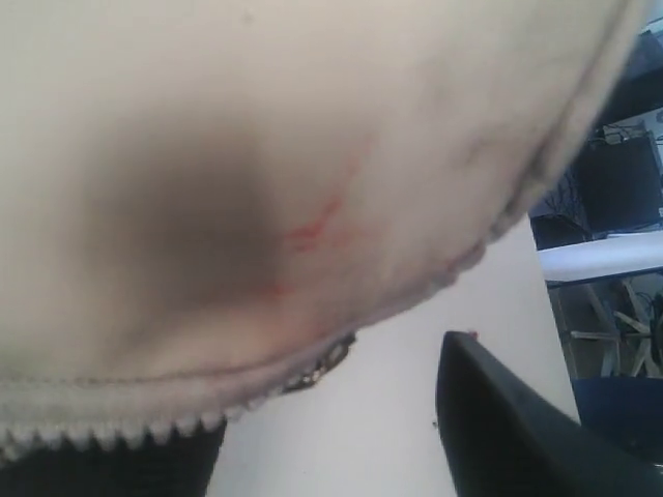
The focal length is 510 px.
the point at (185, 442) camera depth = 96 millimeters
the point at (506, 261) farther than the point at (175, 446) by = 404 millimeters
depth to the point at (532, 312) = 514 millimeters
